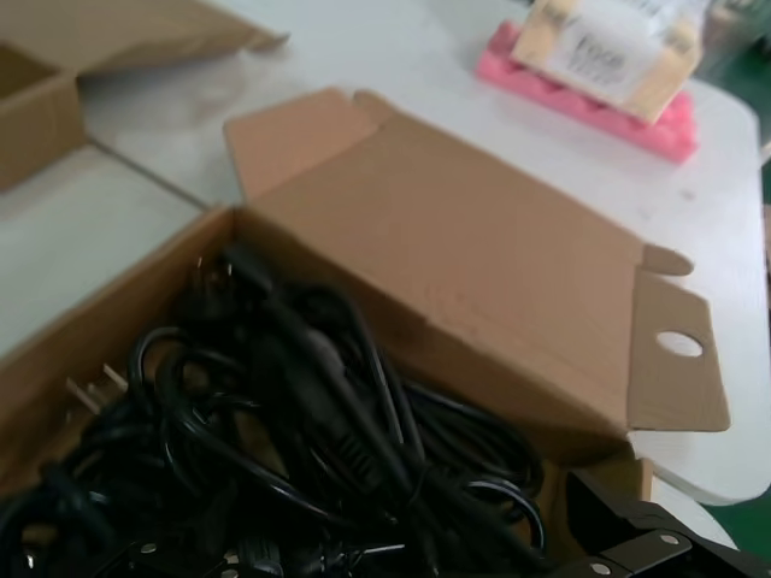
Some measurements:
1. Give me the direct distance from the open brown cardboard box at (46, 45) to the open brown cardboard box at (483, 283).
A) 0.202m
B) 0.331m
B)
